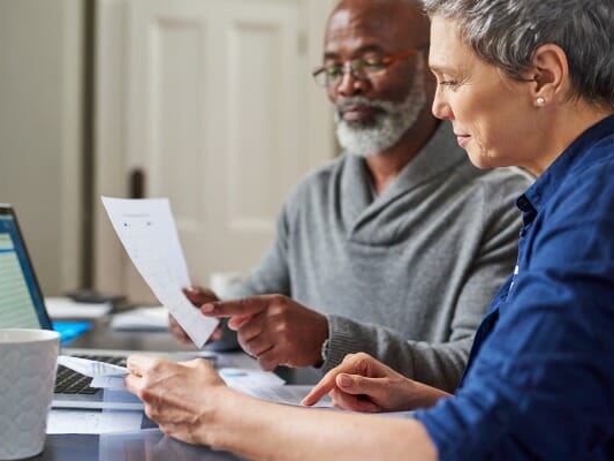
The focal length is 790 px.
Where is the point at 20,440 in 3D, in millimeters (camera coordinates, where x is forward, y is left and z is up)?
(713, 264, -193)

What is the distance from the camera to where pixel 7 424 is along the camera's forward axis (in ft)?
2.31

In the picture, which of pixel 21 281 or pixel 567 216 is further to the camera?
pixel 21 281

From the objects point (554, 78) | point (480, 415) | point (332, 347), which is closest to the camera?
point (480, 415)

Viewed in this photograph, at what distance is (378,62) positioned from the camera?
1602 millimetres

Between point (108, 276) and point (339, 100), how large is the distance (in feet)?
5.39

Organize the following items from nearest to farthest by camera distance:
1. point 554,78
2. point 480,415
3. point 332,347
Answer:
point 480,415 → point 554,78 → point 332,347

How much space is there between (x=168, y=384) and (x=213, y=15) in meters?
2.53

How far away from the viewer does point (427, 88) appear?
164cm

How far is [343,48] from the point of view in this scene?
1618mm

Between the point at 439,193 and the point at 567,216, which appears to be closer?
the point at 567,216

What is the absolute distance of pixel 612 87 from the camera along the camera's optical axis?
2.70ft

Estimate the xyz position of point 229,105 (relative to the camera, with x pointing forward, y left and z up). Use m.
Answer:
(3.09, 0.30, 0.49)

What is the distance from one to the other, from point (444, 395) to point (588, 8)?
465 millimetres

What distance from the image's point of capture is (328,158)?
3176mm

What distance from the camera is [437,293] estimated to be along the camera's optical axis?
1.46 m

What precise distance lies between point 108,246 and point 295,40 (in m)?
1.09

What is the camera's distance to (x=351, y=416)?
2.17ft

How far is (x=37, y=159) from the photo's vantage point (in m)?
2.86

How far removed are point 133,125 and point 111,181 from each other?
0.24 meters

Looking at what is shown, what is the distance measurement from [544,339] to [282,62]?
8.71ft

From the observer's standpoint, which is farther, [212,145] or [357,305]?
[212,145]

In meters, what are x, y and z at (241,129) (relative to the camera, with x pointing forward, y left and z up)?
(3.11, 0.26, 0.40)
